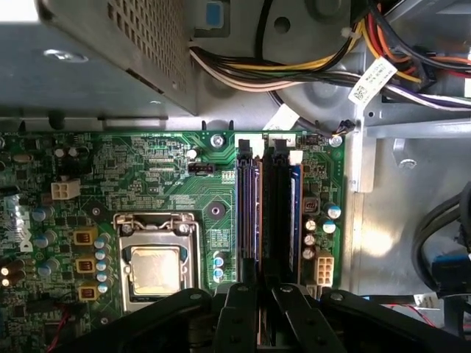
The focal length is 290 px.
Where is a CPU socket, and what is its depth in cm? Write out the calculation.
Position in the image: (159, 251)
Edges: (121, 263), (199, 255)
Apparent size = √((199 - 121)² + (263 - 255)²) = 78 px
Real size ≈ 4.9 cm
Depth = focal length · real size / apparent size = 290 · 4.9 / 78 = 18.2 cm
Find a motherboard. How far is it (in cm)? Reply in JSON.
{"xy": [120, 220], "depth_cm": 17.8}
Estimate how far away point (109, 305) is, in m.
0.19
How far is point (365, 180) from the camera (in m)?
0.19
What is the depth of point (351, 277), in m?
0.21
